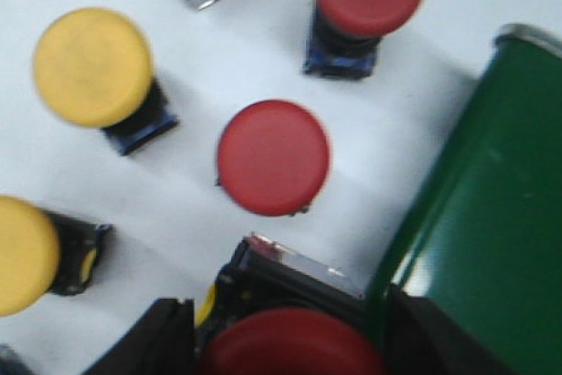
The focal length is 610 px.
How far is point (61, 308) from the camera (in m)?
0.271
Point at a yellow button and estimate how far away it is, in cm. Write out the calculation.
Pixel: (93, 60)
Endpoints: (93, 8), (93, 126)
Apparent span = 126 − 8 = 118 px
True span ≈ 3.8 cm
Depth = focal length × true span ÷ apparent span = 610 × 3.8 ÷ 118 = 19.6 cm
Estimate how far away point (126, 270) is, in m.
0.272
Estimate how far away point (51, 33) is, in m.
0.199
